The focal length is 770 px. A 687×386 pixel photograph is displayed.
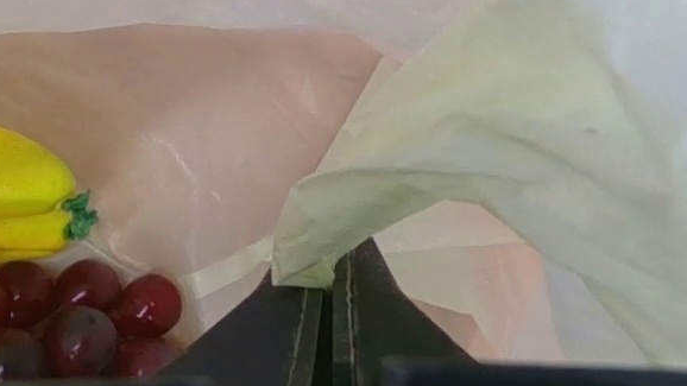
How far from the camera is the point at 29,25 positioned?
0.824 ft

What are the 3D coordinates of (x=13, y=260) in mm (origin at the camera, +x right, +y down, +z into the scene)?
(-98, 20, 225)

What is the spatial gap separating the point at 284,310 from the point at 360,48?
8.13 inches

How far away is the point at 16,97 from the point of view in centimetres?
25.0

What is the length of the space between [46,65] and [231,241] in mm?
86

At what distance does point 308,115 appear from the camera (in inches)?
11.10

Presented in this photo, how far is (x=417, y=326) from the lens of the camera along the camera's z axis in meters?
0.094

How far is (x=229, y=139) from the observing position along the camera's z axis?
269 mm

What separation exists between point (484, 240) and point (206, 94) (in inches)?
4.60

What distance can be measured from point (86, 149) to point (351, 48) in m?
0.105

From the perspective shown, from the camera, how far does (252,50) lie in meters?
0.280

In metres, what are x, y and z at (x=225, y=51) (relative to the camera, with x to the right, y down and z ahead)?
(-0.043, -0.052, 0.276)

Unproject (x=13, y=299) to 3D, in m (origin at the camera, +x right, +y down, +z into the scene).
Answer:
(-0.094, 0.030, 0.217)

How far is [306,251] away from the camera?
127 mm

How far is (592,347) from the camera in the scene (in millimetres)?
302

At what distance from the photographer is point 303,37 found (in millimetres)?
286
